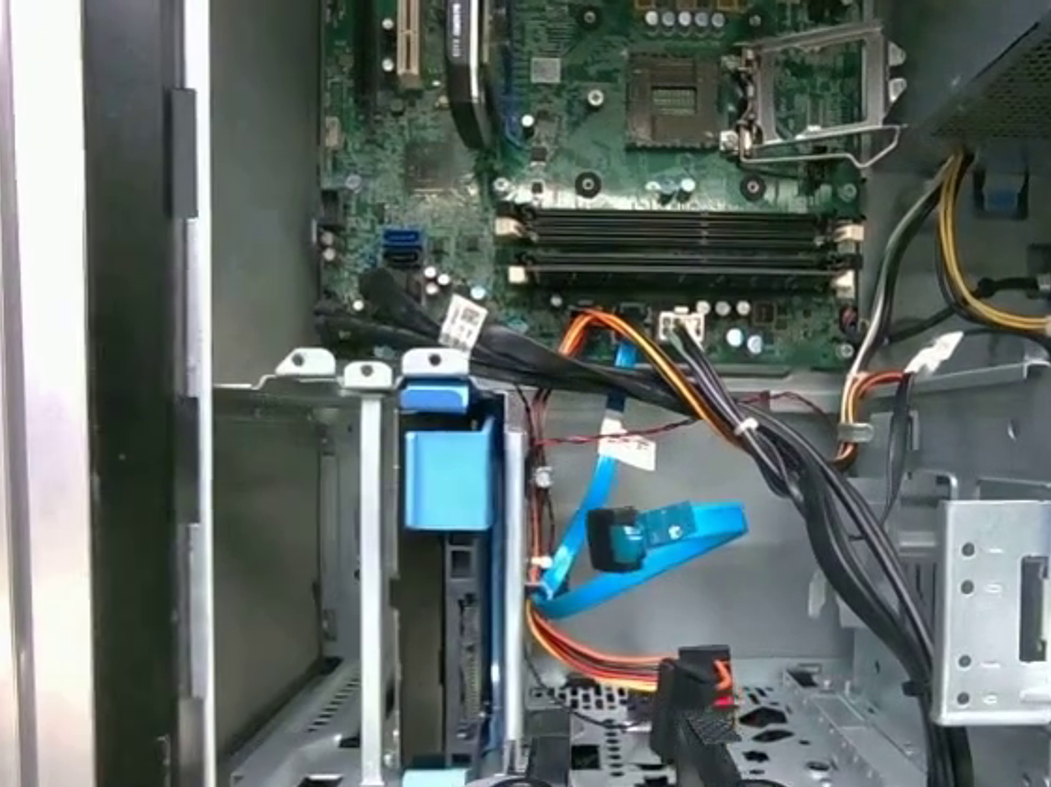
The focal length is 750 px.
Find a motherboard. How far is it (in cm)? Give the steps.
Position in the image: (532, 154)
Endpoints: (323, 185), (860, 185)
Size in pixels = 860 − 323 = 537 px
True size ≈ 24.2 cm
Distance from the camera = focal length × true size / size in pixels = 750 × 24.2 / 537 = 33.8 cm
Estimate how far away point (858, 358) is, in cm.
32.8
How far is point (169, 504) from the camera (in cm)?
18.2
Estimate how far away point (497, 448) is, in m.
0.212
